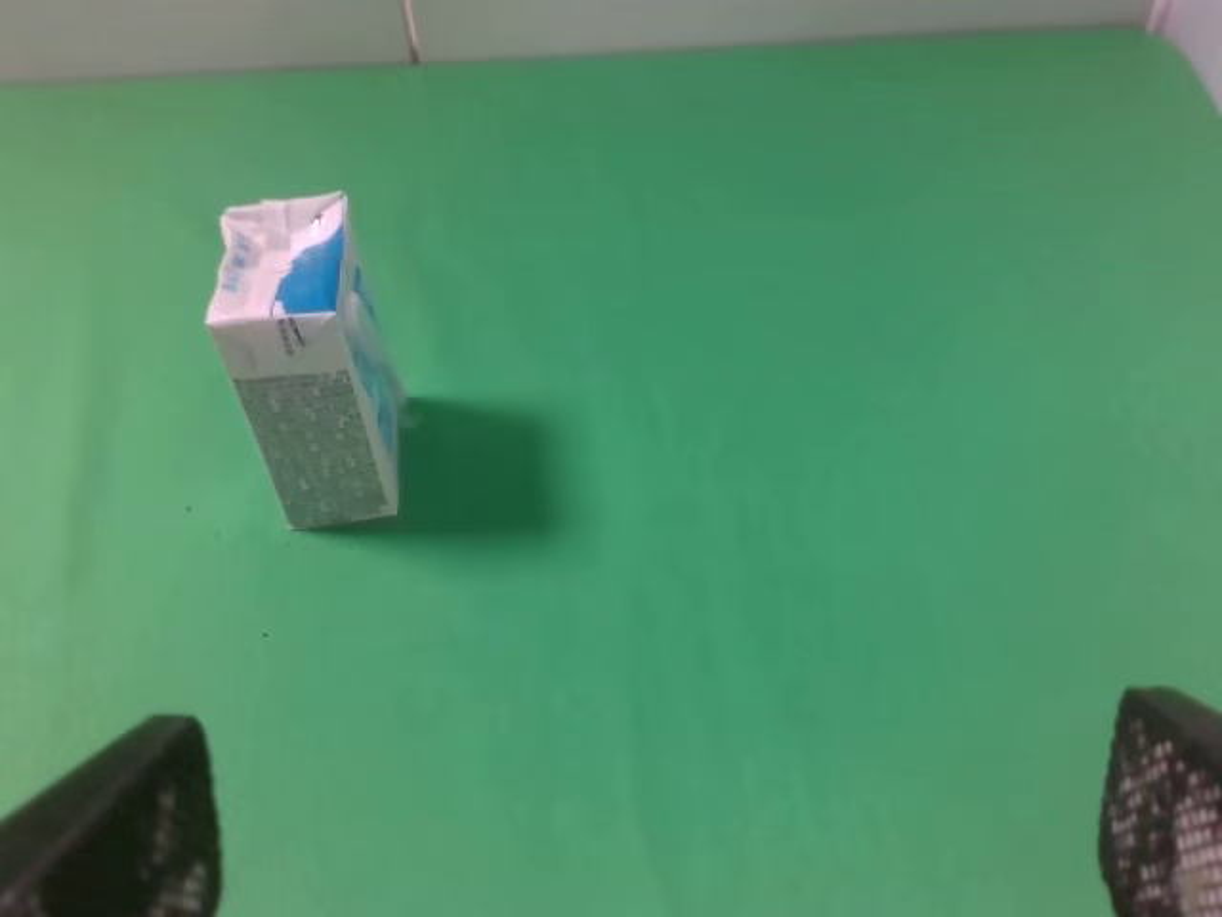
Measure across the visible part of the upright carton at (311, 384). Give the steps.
Actual size ≈ 12.1 cm
Edges: (260, 203), (351, 522)
Apparent size = √((351 - 260)² + (522 - 203)²) = 332 px
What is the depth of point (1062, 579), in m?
0.414
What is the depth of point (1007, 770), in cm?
36.6
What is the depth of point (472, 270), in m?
0.538
